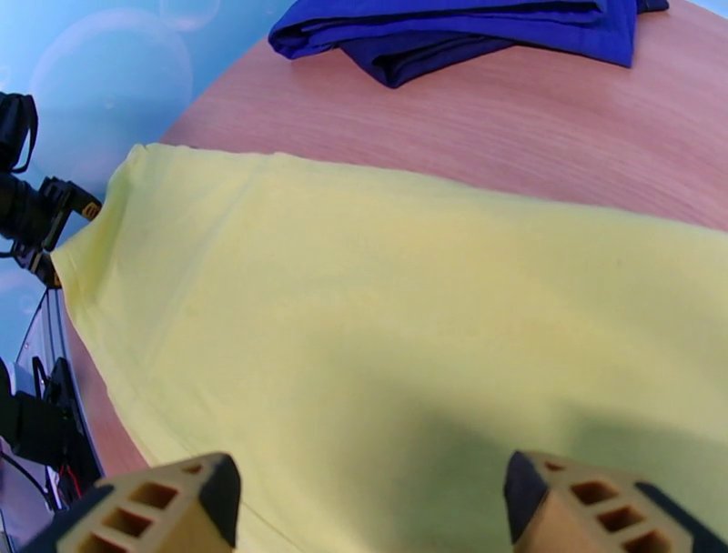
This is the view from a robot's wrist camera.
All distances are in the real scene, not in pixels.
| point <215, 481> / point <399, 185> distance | 18 cm |
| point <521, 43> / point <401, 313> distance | 22 cm |
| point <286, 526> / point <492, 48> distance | 32 cm |
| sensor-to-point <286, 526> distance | 14 cm |
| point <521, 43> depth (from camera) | 22 cm |
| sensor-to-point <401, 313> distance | 17 cm |
